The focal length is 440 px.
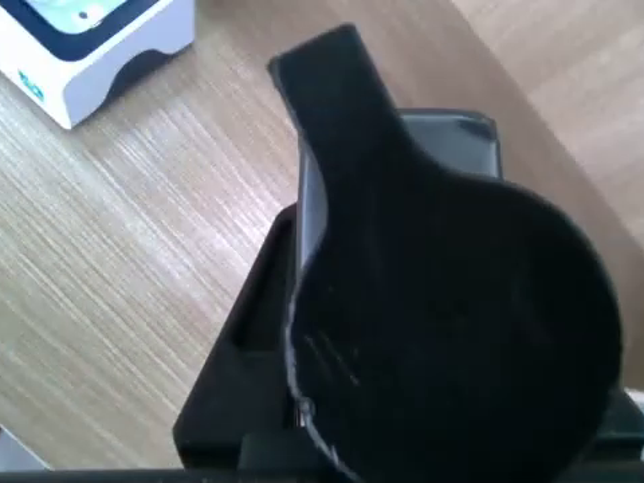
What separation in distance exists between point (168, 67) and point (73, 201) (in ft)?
0.37

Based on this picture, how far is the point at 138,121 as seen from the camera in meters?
0.29

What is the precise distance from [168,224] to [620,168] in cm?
38.1

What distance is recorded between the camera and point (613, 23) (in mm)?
315

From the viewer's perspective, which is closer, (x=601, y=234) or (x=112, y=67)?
(x=112, y=67)

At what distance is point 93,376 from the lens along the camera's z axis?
10.24 inches

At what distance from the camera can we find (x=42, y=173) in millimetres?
270

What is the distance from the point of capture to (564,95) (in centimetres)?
37.5

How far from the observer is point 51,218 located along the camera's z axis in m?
0.27

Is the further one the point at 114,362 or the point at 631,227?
the point at 631,227

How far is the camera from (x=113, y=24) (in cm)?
24.7

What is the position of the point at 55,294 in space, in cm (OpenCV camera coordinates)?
(-15.5, 3.1, 26.1)

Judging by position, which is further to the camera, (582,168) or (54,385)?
(582,168)

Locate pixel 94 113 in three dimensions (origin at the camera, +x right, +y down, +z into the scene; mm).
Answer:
(-146, -83, 287)

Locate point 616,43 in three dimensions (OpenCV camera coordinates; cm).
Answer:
(22.3, -15.0, 32.2)

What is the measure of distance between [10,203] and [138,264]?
0.08 metres

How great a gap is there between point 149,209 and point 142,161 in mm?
33

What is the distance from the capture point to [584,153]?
0.40 metres

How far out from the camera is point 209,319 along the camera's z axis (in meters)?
0.29

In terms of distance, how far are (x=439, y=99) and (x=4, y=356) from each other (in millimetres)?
368

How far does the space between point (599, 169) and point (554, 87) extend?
0.290 feet
